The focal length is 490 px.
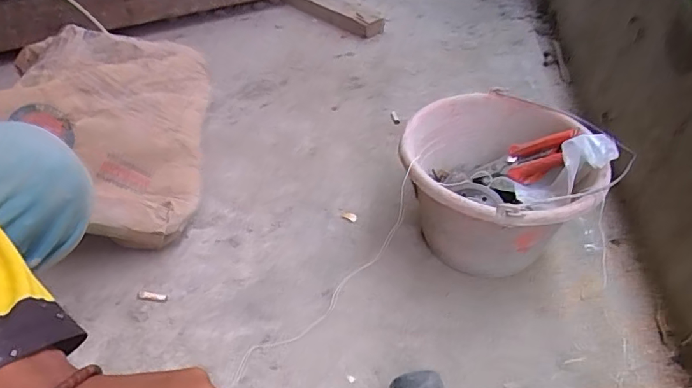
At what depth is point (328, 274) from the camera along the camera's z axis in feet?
2.112

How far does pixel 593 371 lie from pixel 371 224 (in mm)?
329

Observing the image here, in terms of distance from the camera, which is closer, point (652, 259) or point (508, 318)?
point (508, 318)

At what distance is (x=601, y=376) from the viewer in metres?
0.540

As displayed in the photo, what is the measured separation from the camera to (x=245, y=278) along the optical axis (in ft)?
2.100

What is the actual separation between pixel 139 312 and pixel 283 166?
1.069 feet

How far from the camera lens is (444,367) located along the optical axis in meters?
0.554

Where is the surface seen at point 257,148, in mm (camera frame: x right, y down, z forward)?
(-153, -79, 849)

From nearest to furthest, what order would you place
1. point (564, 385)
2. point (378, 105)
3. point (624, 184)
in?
1. point (564, 385)
2. point (624, 184)
3. point (378, 105)

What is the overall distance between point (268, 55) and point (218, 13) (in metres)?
0.237

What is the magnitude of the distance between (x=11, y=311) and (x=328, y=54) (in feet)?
3.335

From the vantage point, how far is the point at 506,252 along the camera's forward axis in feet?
1.972

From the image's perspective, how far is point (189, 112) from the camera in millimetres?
761

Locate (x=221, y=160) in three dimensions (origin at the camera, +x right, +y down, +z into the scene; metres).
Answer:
(-0.211, -0.057, 0.830)

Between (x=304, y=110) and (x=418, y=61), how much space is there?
35.3 centimetres

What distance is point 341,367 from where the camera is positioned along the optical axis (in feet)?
1.788

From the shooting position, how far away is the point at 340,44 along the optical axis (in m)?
1.200

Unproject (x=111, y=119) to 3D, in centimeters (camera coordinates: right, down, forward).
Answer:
(-32.0, -10.2, 67.1)

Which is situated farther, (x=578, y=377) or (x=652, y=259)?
(x=652, y=259)

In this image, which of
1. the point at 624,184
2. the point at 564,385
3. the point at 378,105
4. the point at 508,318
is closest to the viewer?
the point at 564,385

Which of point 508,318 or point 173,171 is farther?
point 173,171

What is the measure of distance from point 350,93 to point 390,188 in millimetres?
329

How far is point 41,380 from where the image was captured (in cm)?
24.2
